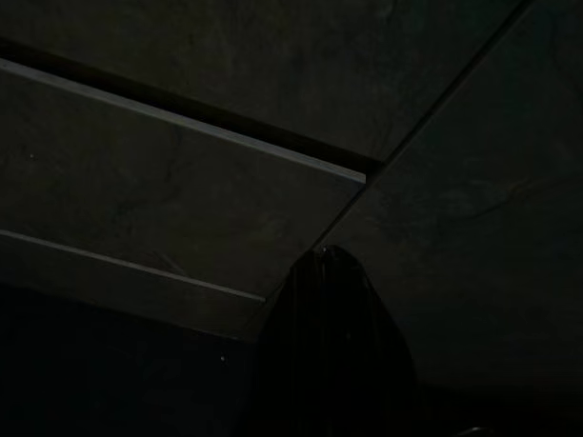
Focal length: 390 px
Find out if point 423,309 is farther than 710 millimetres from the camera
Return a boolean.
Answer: false
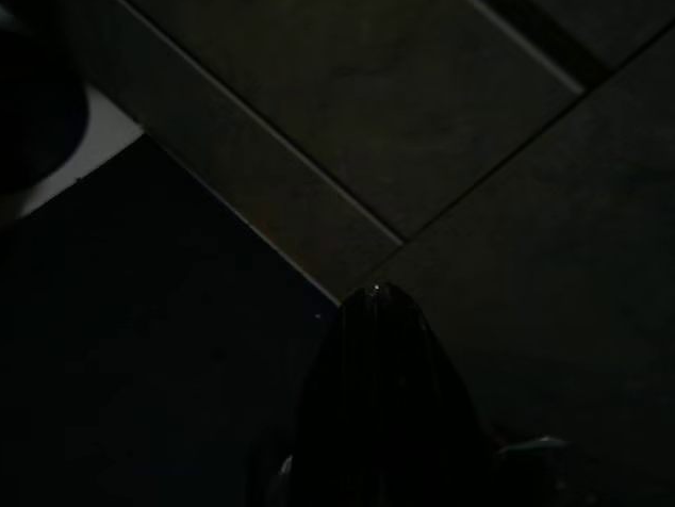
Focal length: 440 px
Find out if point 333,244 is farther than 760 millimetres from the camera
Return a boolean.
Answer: false
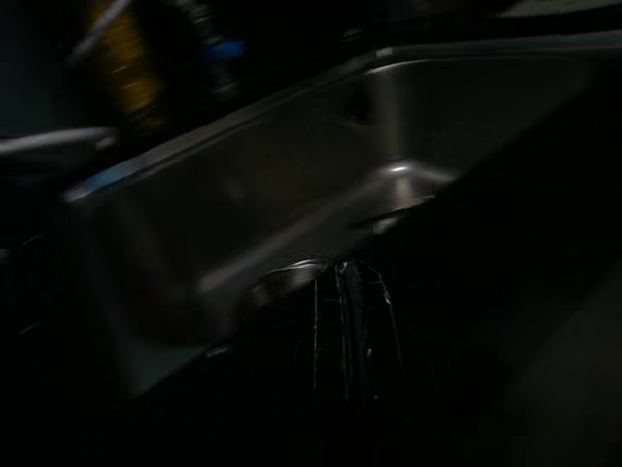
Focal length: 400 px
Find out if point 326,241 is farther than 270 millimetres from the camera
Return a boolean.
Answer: true
